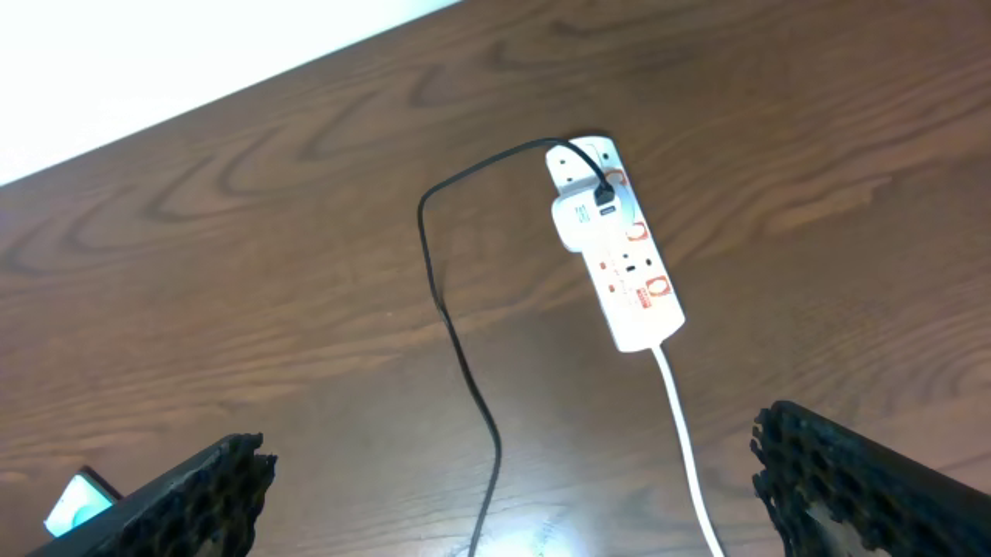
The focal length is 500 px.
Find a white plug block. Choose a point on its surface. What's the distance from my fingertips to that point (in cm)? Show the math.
Where the fingertips would meet: pixel (489, 460), depth ≈ 9.5 cm
White plug block: pixel (610, 237), depth ≈ 45.7 cm
Ahead = object depth - fingertip depth = 45.7 - 9.5 = 36.2 cm
Right of the fingertips ≈ 10.9 cm
Down from the fingertips ≈ -7.0 cm
Straight-line distance = √(ahead² + right² + down²) = √(36.2² + 10.9² + (-7.0)²) = 38.4 cm
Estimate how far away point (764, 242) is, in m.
0.47
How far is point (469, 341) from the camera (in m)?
0.50
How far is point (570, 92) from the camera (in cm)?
52.0
